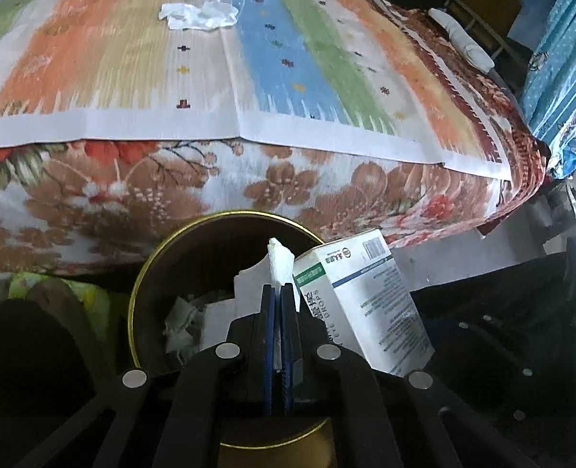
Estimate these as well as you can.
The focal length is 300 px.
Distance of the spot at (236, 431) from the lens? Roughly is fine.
23 cm

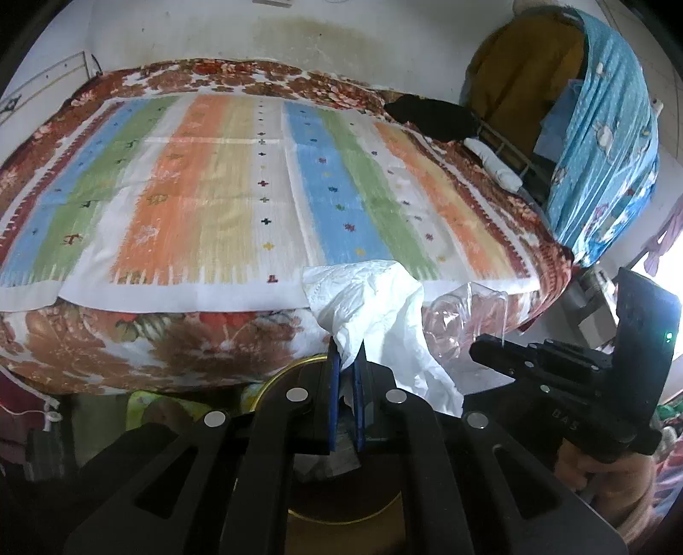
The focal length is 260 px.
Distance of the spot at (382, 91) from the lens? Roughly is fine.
112 cm

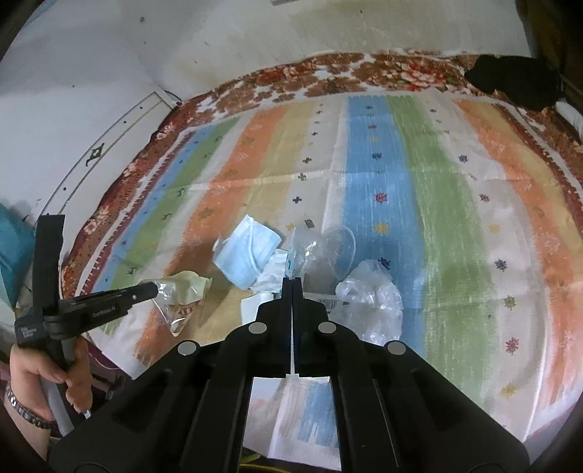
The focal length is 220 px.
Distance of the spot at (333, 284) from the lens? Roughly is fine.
27 cm

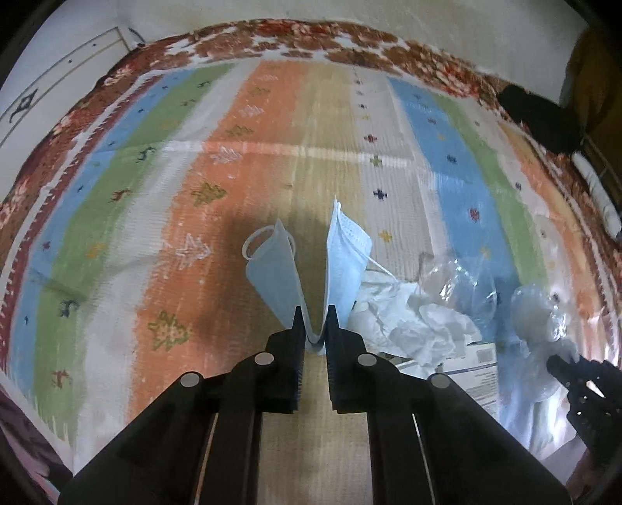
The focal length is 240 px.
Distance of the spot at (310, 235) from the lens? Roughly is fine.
23 cm

